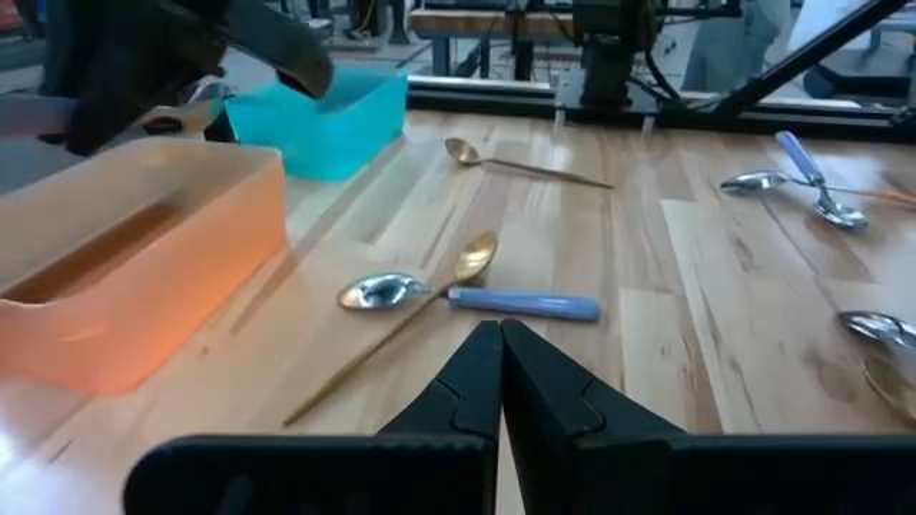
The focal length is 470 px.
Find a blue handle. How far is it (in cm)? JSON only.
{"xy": [558, 306], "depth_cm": 28.4}
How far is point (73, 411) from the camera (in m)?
0.228
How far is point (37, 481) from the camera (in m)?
0.198
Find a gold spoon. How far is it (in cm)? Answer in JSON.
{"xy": [475, 258], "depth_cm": 33.3}
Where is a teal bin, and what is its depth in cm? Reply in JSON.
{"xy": [329, 133], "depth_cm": 42.2}
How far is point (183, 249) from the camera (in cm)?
25.0
